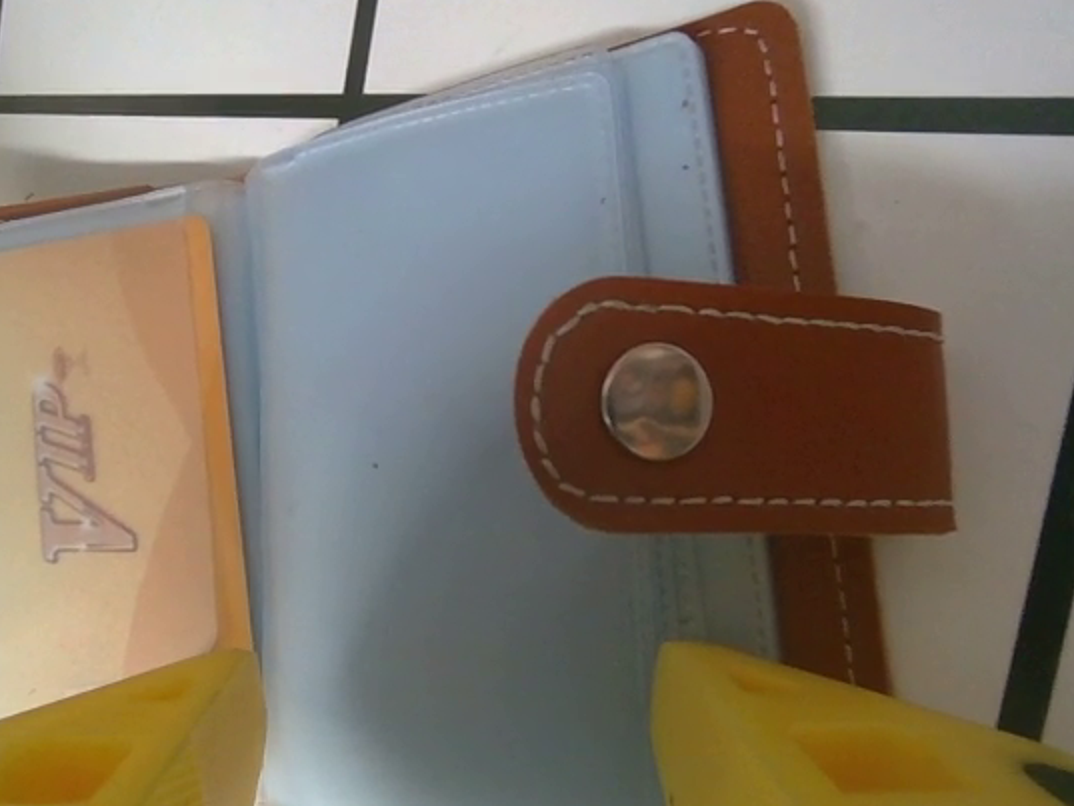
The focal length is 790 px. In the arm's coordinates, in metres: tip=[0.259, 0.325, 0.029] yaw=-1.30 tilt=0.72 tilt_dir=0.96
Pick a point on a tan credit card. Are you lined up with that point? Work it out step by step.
Tan credit card: pixel (71, 543)
Where the gripper would land if it went straight down: (473, 679)
Error right in the image ~ -0.063 m
Error up in the image ~ 0.015 m
Image right, in the arm's axes = (cos(yaw), sin(yaw)) = (cos(-1.30), sin(-1.30)) = (0.267, -0.964)
Image up, in the arm's axes = (-sin(yaw), cos(yaw)) = (0.964, 0.267)
Move = error right * image right + error up * image up = -0.063 * (0.267, -0.964) + 0.015 * (0.964, 0.267) = (-0.002, 0.065) m
Goal = tip + move = (0.259, 0.325) + (-0.002, 0.065) = (0.257, 0.390) m
Length of the move = sqrt((-0.002)**2 + 0.065**2) = 0.065 m
Lined up (within 0.02 m)? 0.065 >= 0.02, so no
